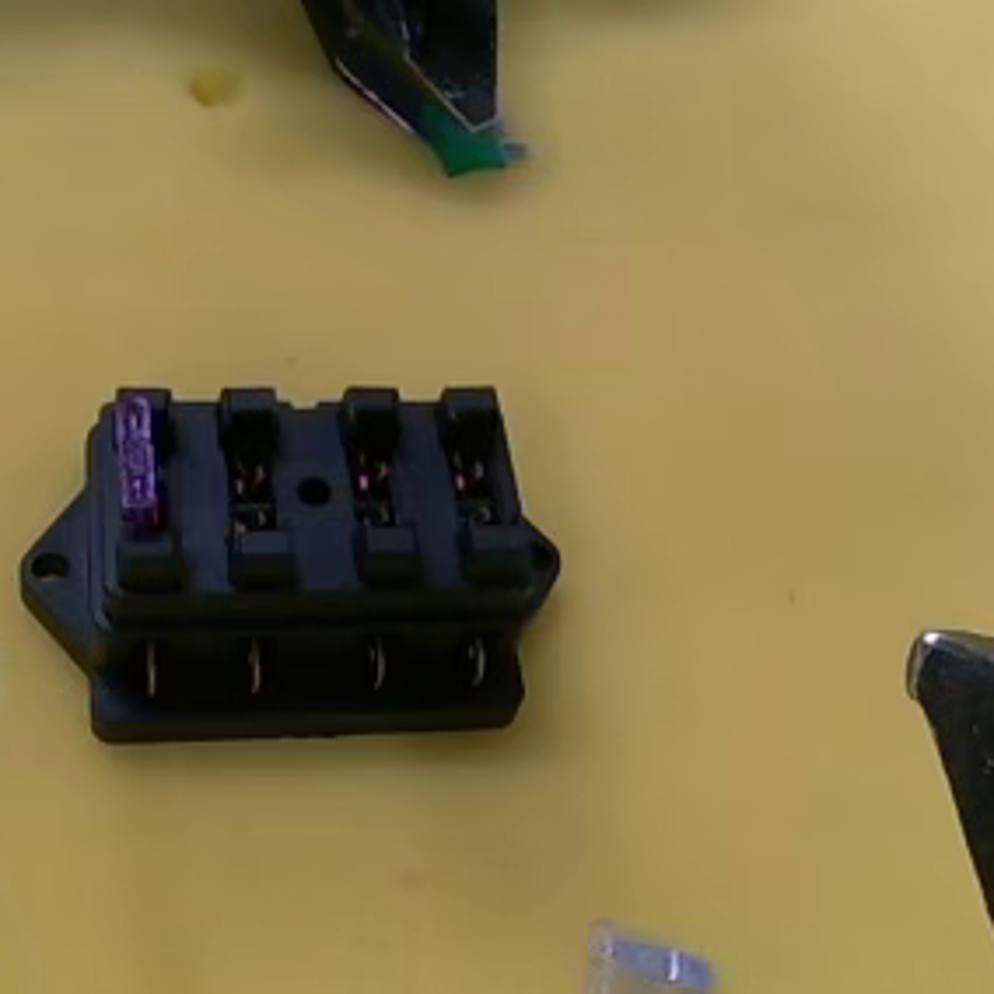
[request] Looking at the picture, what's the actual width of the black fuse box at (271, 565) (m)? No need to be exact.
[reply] 0.05 m
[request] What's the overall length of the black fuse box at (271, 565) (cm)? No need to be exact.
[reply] Probably 8 cm.
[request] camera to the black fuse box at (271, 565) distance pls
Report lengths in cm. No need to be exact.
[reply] 19 cm from the camera.
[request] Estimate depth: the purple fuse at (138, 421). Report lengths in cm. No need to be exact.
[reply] The depth is 19 cm.
